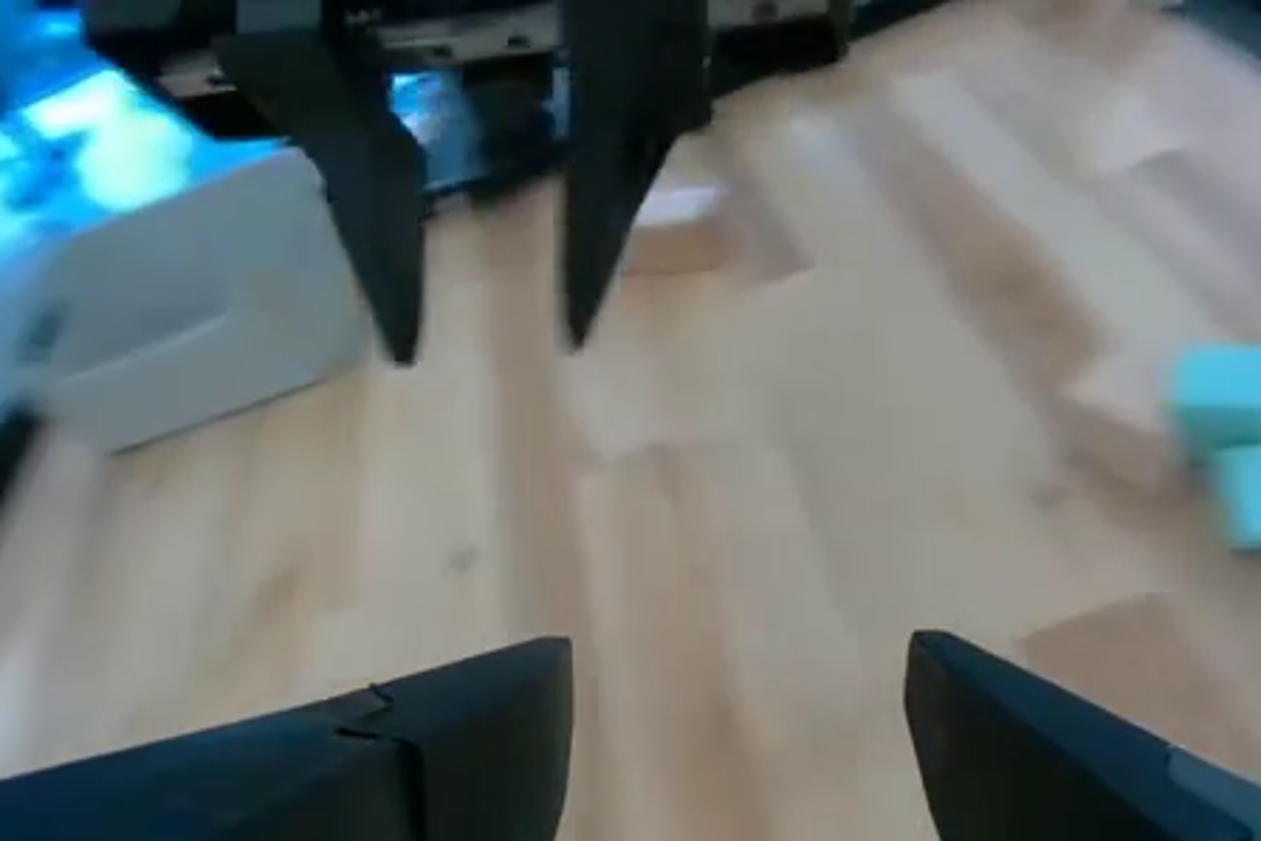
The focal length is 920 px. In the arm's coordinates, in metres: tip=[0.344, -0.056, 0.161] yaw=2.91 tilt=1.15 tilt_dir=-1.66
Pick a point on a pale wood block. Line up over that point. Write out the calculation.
Pale wood block: at (678, 235)
Going straight down, the gripper lands: below the picture
Offset right in the picture ≈ -0.040 m
Offset up in the picture ≈ 0.368 m
Picture right, in the arm's axes = (cos(yaw), sin(yaw)) = (cos(2.91), sin(2.91)) = (-0.973, 0.230)
Picture up, in the arm's axes = (-sin(yaw), cos(yaw)) = (-0.230, -0.973)
Move = offset right * picture right + offset up * picture up = -0.040 * (-0.973, 0.230) + 0.368 * (-0.230, -0.973) = (-0.046, -0.367) m
New position = tip + move = (0.344, -0.056) + (-0.046, -0.367) = (0.298, -0.423) m
Length of the move = sqrt((-0.046)^2 + (-0.367)^2) = 0.370 m
Lined up before moving (within 0.02 m)? 0.370 >= 0.02, so no
